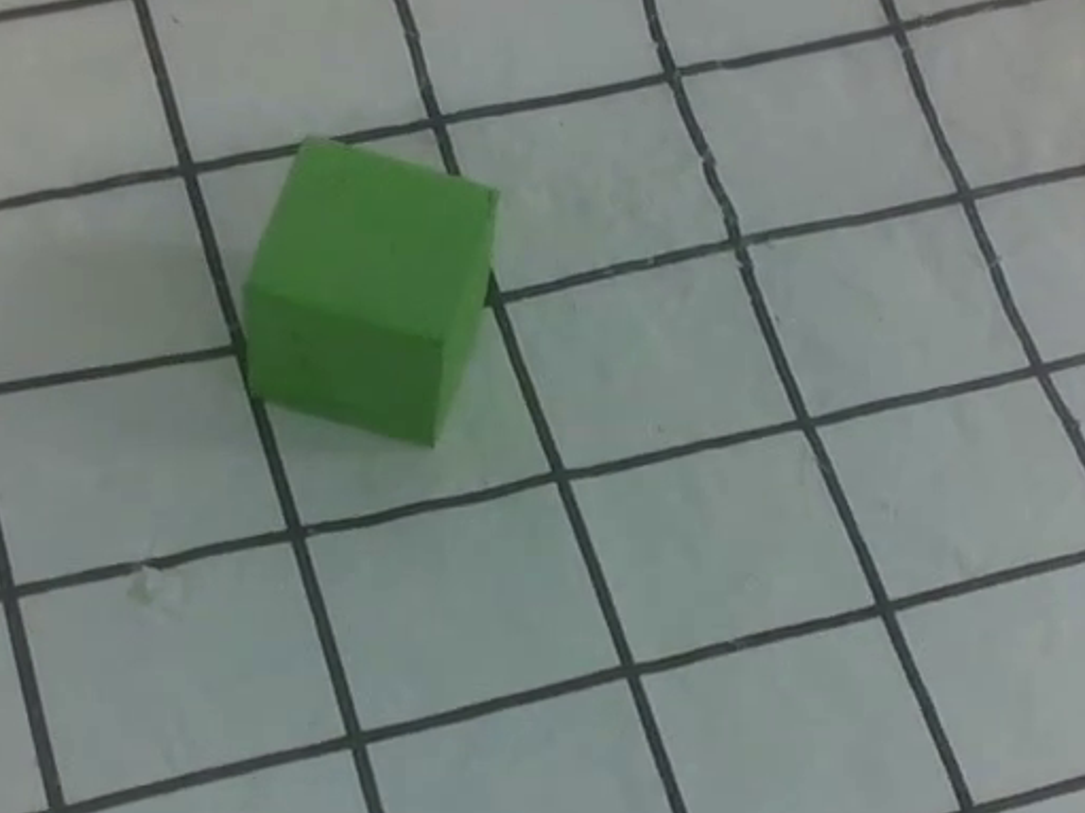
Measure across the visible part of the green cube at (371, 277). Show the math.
Real size ≈ 4.9 cm
Endpoints: (332, 421), (405, 159)
Size in pixels = √((405 - 332)² + (421 - 159)²) = 272 px
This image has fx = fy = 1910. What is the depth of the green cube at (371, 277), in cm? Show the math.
Distance from the camera = focal length × real size / size in pixels = 1910 × 4.9 / 272 = 34.4 cm
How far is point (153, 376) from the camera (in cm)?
35.6
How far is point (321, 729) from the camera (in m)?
0.340
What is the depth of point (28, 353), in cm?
35.5
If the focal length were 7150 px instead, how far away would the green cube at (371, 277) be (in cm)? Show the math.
Distance from the camera = focal length × real size / size in pixels = 7150 × 4.9 / 272 = 128.8 cm
